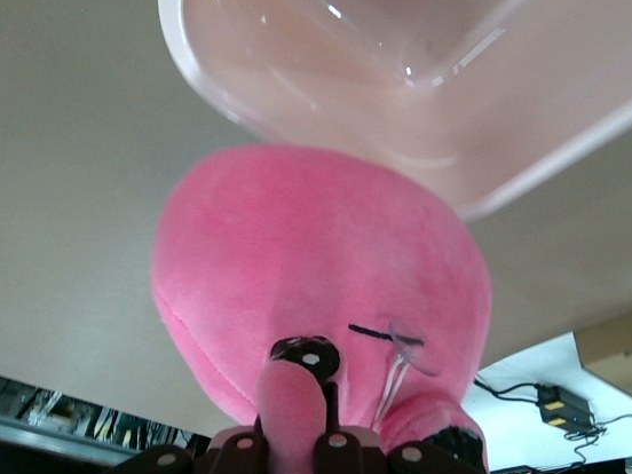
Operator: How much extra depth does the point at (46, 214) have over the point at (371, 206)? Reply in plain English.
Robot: 14.1 inches behind.
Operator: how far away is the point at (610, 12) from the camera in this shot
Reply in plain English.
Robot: The point at (610, 12) sits about 11.5 inches away.
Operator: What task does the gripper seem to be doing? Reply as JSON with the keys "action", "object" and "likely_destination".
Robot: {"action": "pick and place", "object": "pink plush toy", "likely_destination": "translucent plastic bin"}
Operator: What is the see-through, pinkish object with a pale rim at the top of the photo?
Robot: It is a translucent plastic bin or tray.
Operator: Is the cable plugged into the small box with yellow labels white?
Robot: No, the cable is black.
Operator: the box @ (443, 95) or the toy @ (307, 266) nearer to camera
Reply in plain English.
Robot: I'd say the toy.
